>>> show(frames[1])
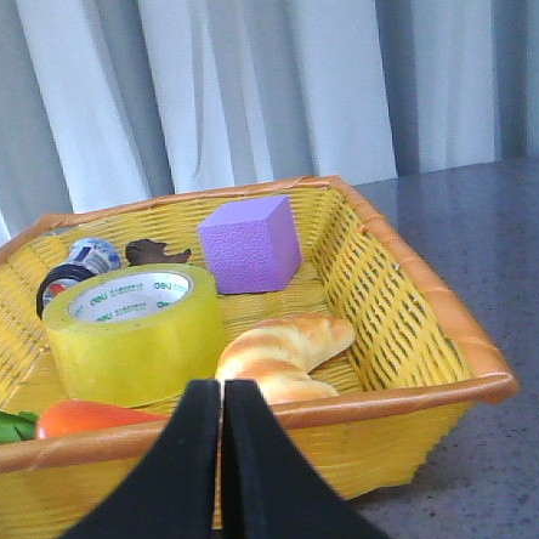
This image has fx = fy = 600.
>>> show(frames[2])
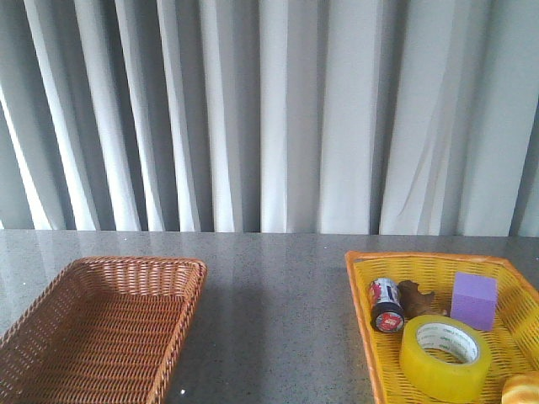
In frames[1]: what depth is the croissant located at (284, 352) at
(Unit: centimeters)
about 30.6 centimeters
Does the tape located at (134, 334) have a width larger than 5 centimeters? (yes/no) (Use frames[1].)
yes
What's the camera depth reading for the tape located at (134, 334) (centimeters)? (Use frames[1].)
about 33.5 centimeters
